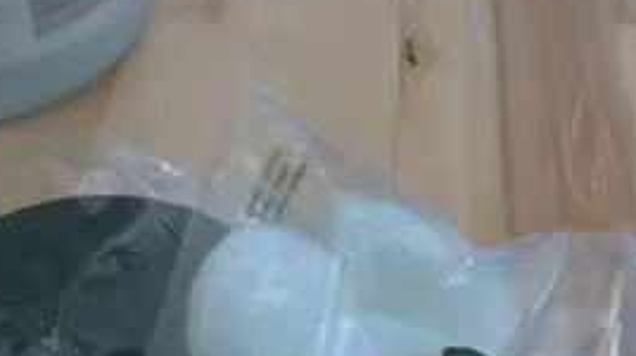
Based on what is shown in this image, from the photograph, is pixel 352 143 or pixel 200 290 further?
pixel 352 143

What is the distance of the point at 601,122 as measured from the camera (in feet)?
0.68

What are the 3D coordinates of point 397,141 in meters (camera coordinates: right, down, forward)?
(0.019, -0.008, 0.192)

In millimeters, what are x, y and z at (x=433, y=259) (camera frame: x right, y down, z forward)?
(19, 14, 133)

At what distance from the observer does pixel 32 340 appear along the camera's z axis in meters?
0.14

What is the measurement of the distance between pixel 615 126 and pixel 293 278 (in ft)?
0.40

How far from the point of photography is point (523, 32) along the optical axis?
22.8 cm

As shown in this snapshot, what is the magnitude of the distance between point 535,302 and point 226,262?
7.3 centimetres

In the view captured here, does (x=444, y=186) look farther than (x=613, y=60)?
No

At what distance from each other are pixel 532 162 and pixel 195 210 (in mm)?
83

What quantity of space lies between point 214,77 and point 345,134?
37 millimetres

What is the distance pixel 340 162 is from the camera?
18.4 cm

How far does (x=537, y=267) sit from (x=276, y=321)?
78 millimetres

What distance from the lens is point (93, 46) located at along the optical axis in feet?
0.59

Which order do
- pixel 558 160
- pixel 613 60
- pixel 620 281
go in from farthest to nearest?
pixel 613 60, pixel 558 160, pixel 620 281

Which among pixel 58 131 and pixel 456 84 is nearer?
pixel 58 131

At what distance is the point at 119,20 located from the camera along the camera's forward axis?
0.606 ft

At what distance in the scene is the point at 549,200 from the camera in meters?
0.18

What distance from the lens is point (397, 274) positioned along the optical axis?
0.13 meters

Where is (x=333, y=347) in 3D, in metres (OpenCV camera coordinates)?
(0.002, 0.025, 0.110)

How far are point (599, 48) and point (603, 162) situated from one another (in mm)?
46

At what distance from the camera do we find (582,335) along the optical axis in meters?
0.16

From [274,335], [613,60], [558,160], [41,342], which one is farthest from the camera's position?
[613,60]
